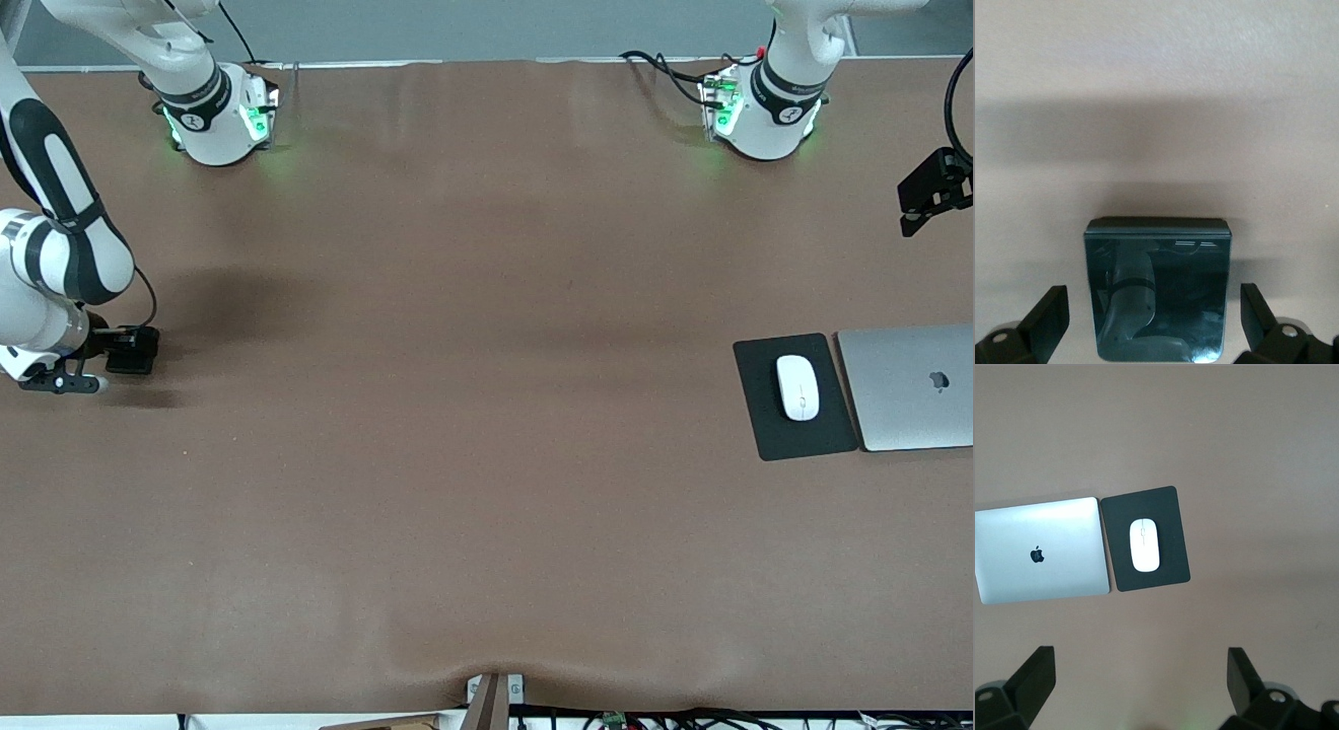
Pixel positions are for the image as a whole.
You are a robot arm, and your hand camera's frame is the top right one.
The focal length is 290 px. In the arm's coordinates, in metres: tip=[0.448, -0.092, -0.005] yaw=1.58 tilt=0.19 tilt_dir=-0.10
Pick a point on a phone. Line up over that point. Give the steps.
Phone: pixel (1155, 288)
Spot straight below the gripper: (1154, 289)
Error right in the picture ≈ 0.002 m
Error up in the picture ≈ 0.012 m
Picture right, in the arm's axes = (cos(yaw), sin(yaw)) = (cos(1.58), sin(1.58)) = (-0.009, 1.000)
Picture up, in the arm's axes = (-sin(yaw), cos(yaw)) = (-1.000, -0.009)
Move = error right × picture right + error up × picture up = 0.002 × (-0.009, 1.000) + 0.012 × (-1.000, -0.009) = (-0.012, 0.002) m
Goal = tip + move = (0.448, -0.092) + (-0.012, 0.002) = (0.436, -0.090) m
Length of the move = √((-0.012)² + 0.002²) = 0.012 m
Lined up before the move (within 0.02 m)? 0.012 < 0.02, so yes
